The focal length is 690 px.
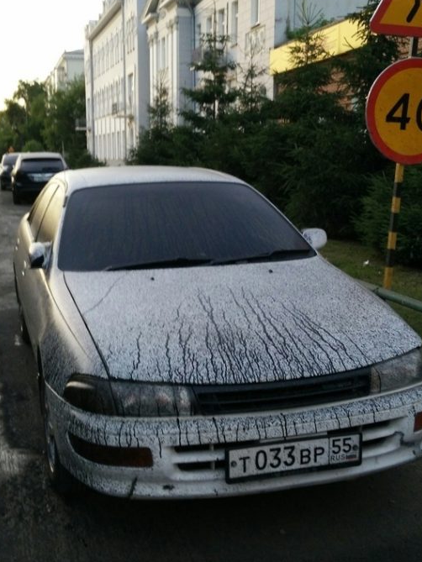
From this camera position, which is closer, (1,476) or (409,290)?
(1,476)

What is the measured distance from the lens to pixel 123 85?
5072 cm

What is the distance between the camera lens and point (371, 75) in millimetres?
11429

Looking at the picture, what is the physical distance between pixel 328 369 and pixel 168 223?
5.83 feet

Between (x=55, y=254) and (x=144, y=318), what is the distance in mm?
1146

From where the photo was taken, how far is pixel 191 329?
3.12m

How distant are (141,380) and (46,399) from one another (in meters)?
0.82

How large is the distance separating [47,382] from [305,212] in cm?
931

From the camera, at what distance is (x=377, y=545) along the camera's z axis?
3072 mm

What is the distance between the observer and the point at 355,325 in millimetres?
3278

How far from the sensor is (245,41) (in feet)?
86.8

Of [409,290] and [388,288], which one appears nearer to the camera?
[388,288]

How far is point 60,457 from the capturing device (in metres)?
3.20

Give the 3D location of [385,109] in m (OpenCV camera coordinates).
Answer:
(1.27, -1.25, 5.04)

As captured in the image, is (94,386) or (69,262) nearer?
(94,386)

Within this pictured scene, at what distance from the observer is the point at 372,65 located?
11.4 meters

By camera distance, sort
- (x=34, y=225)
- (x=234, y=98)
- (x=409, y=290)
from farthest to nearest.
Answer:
1. (x=234, y=98)
2. (x=409, y=290)
3. (x=34, y=225)

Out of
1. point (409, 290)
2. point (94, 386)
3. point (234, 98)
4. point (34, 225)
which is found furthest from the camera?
point (234, 98)

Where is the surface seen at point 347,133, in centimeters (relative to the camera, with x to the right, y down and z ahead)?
(226, -245, 1145)

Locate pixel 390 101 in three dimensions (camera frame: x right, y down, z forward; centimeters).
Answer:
(130, -131, 503)

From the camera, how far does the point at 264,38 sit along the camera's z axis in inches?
971

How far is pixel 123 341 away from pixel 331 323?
98 cm

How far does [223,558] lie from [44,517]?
0.89 metres
